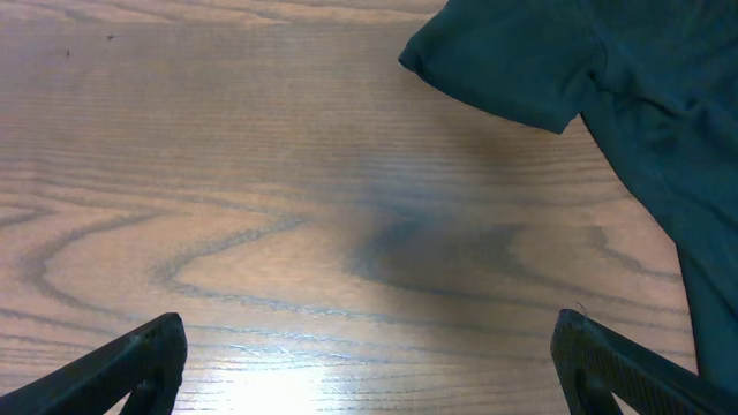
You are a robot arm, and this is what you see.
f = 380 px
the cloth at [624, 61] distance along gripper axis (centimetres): 24
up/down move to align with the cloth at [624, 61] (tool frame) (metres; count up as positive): 0.05
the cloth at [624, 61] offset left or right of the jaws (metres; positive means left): -0.20
